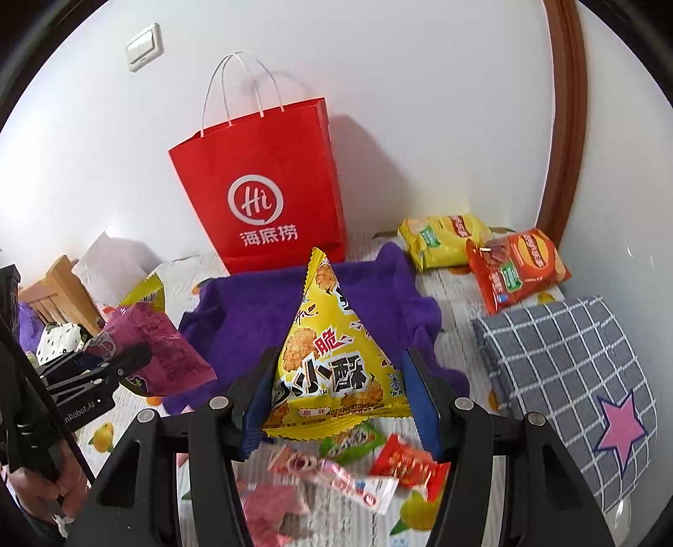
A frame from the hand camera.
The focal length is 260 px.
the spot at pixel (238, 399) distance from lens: 73 mm
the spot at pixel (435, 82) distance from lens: 308 mm
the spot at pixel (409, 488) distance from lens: 191 mm
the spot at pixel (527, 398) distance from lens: 207 mm
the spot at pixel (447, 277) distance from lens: 398 mm
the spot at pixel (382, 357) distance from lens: 104 mm
